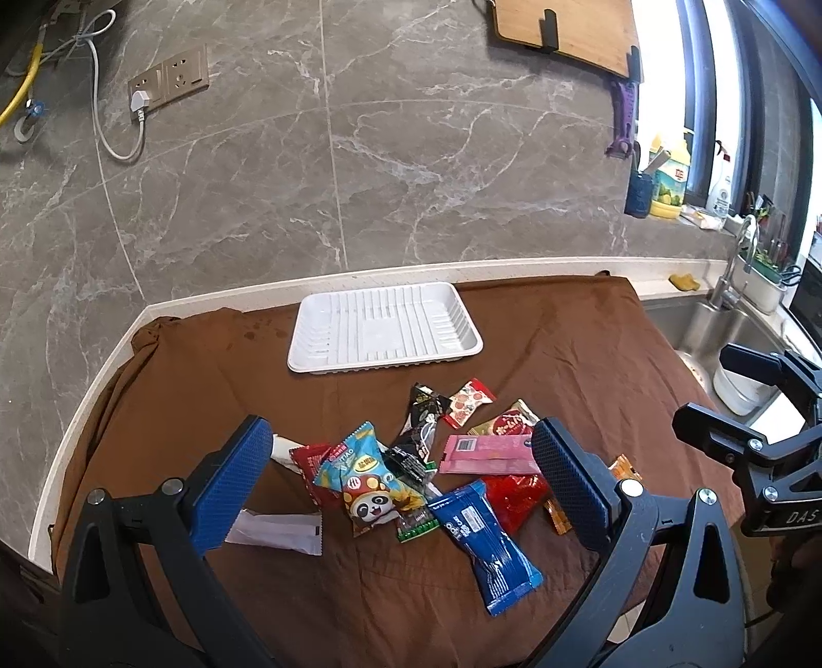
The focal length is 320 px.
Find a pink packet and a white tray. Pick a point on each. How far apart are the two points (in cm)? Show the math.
Pink packet: at (483, 455), depth ≈ 33.3 cm
White tray: at (417, 323), depth ≈ 59.8 cm
Gap in the image plane ≈ 17.2 cm
Depth gap = 59.8 − 33.3 = 26.5 cm
Total distance = √(gap in the image plane² + depth gap²) = √(17.2² + 26.5²) = 31.6 cm
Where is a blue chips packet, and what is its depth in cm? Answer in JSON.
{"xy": [506, 576], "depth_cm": 22.5}
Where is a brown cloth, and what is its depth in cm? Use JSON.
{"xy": [575, 346], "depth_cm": 53.7}
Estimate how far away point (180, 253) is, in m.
0.494
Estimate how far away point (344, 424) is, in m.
0.411
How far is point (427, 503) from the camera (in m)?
0.301
